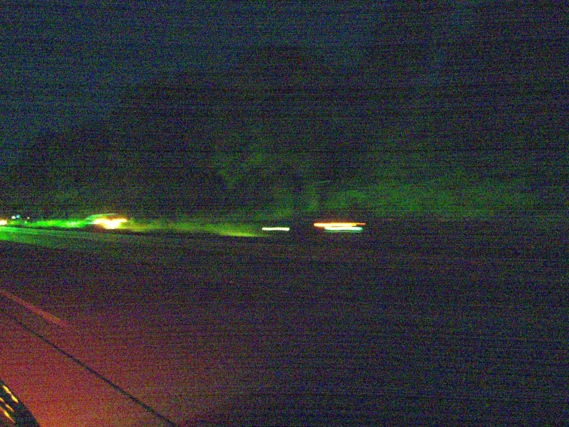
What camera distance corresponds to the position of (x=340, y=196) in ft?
99.9

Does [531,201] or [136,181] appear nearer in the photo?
[531,201]

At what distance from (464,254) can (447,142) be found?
819 inches

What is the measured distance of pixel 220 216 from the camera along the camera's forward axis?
4017 centimetres

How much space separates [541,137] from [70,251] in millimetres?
28247

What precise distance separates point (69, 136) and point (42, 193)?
17301 mm

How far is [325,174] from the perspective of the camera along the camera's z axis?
36272 millimetres

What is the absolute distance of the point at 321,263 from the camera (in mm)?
7539

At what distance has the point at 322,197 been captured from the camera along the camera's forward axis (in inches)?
1290

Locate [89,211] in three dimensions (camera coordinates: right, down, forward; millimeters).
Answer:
(-31910, -259, 57713)

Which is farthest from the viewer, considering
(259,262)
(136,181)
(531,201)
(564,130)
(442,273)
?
(136,181)

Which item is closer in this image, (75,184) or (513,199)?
(513,199)

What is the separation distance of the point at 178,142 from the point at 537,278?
148 ft

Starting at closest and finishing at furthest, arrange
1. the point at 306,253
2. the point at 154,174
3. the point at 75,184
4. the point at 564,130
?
the point at 306,253 < the point at 564,130 < the point at 154,174 < the point at 75,184

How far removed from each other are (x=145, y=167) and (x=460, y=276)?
40.4 meters

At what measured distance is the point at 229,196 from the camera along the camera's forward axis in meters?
41.3

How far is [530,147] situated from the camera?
76.1 ft

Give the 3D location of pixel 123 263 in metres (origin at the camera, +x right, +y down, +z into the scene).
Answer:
(-5.20, 1.57, 11.43)

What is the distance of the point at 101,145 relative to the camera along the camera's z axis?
187ft

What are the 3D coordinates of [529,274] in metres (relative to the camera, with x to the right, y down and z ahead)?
(3.53, 0.85, 5.16)

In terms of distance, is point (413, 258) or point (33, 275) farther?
point (33, 275)

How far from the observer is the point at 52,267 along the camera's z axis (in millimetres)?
10752

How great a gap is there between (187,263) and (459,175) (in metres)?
21.0
